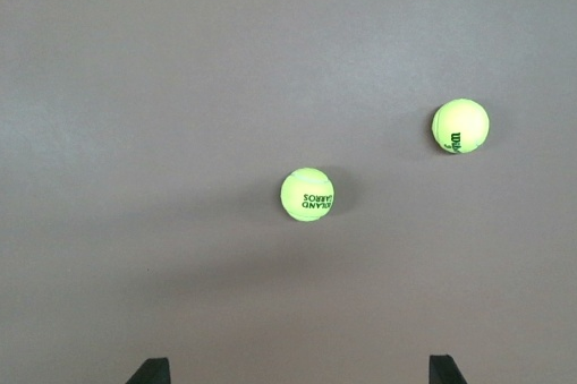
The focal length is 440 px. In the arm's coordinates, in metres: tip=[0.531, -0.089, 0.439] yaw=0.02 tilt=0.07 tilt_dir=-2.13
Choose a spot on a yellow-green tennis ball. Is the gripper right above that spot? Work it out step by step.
Yellow-green tennis ball: at (460, 124)
Spot straight below the gripper: (329, 197)
Error right in the image ≈ 0.159 m
Error up in the image ≈ 0.090 m
Image right, in the arm's axes = (cos(yaw), sin(yaw)) = (cos(0.02), sin(0.02)) = (1.000, 0.020)
Image up, in the arm's axes = (-sin(yaw), cos(yaw)) = (-0.020, 1.000)
Move = error right × image right + error up × image up = 0.159 × (1.000, 0.020) + 0.090 × (-0.020, 1.000) = (0.157, 0.093) m
New position = tip + move = (0.531, -0.089) + (0.157, 0.093) = (0.688, 0.004) m
Distance to move = √(0.157² + 0.093²) = 0.182 m
Lined up (within 0.02 m)? 0.182 ≥ 0.02, so no
